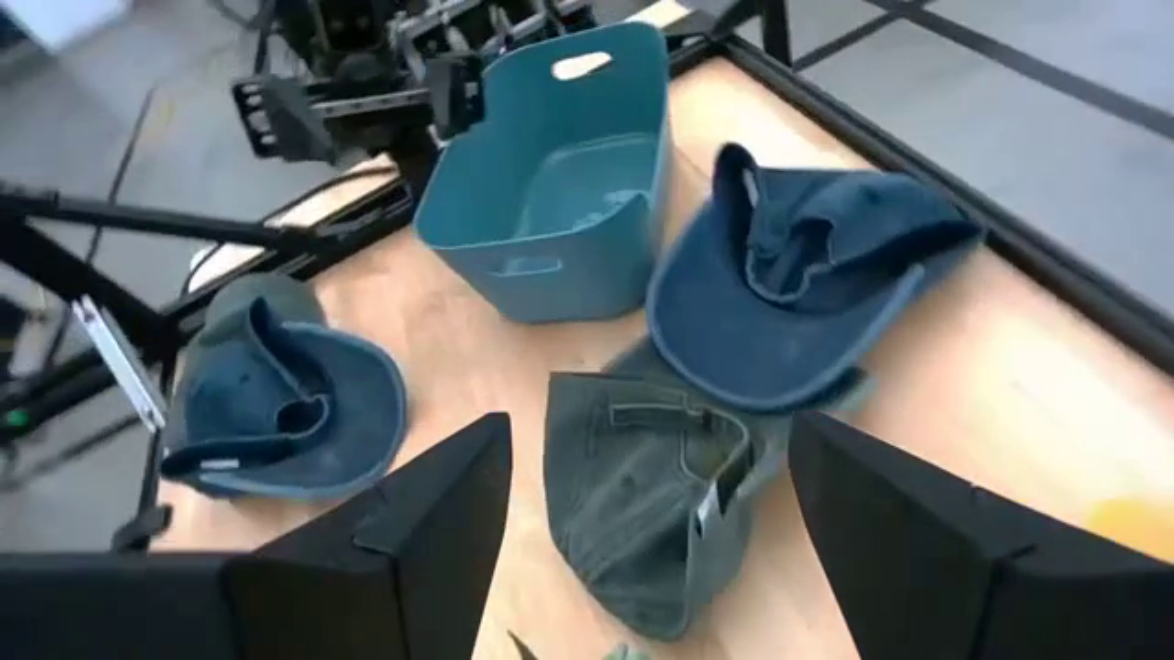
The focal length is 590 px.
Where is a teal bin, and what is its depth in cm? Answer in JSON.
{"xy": [542, 184], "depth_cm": 64.1}
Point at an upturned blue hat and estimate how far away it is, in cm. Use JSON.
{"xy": [789, 266], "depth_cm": 45.4}
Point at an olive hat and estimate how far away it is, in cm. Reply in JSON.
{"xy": [641, 486], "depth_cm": 38.6}
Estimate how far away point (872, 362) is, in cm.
40.7
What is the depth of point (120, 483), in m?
1.946
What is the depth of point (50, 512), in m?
1.969
